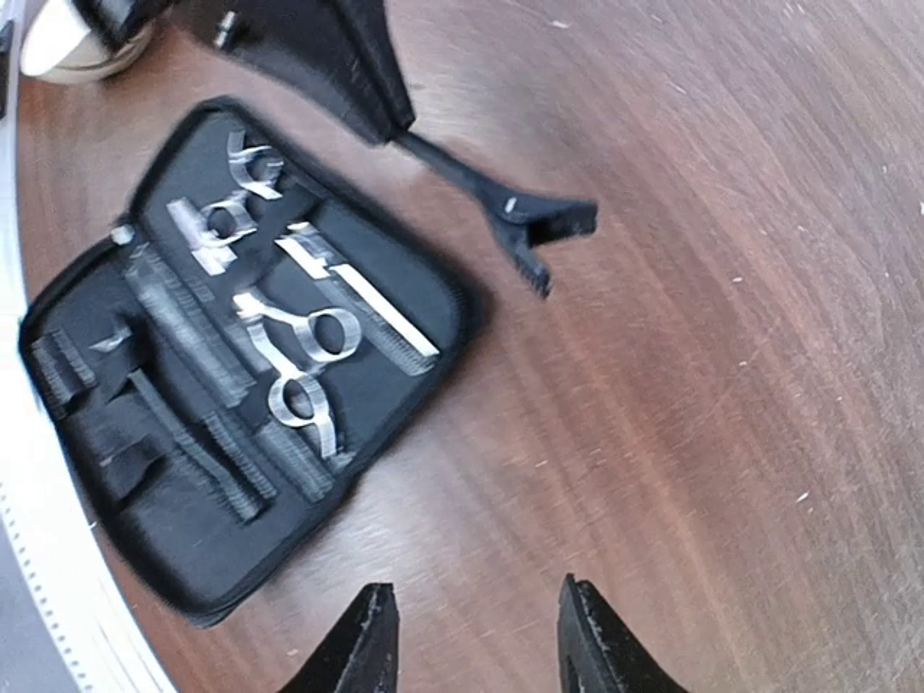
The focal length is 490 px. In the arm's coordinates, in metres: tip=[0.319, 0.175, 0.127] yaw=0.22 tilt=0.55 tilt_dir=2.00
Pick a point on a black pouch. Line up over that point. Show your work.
Black pouch: at (181, 364)
Spot straight below the gripper: (510, 499)
Offset right in the image ≈ -0.167 m
Offset up in the image ≈ 0.062 m
Image right, in the arm's axes = (cos(yaw), sin(yaw)) = (cos(0.22), sin(0.22)) = (0.976, 0.218)
Image up, in the arm's axes = (-sin(yaw), cos(yaw)) = (-0.218, 0.976)
Move = offset right * image right + offset up * image up = -0.167 * (0.976, 0.218) + 0.062 * (-0.218, 0.976) = (-0.177, 0.024) m
New position = tip + move = (0.319, 0.175) + (-0.177, 0.024) = (0.142, 0.199) m
Length of the move = sqrt((-0.177)^2 + 0.024^2) = 0.179 m
Already lined up (within 0.02 m)? 0.179 >= 0.02, so no
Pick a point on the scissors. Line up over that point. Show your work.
Scissors: at (254, 309)
Spot straight below the gripper: (510, 499)
Offset right in the image ≈ -0.119 m
Offset up in the image ≈ 0.088 m
Image right, in the arm's axes = (cos(yaw), sin(yaw)) = (cos(0.22), sin(0.22)) = (0.976, 0.218)
Image up, in the arm's axes = (-sin(yaw), cos(yaw)) = (-0.218, 0.976)
Move = offset right * image right + offset up * image up = -0.119 * (0.976, 0.218) + 0.088 * (-0.218, 0.976) = (-0.135, 0.060) m
New position = tip + move = (0.319, 0.175) + (-0.135, 0.060) = (0.184, 0.235) m
Length of the move = sqrt((-0.135)^2 + 0.060^2) = 0.148 m
Already lined up (within 0.02 m)? 0.148 >= 0.02, so no
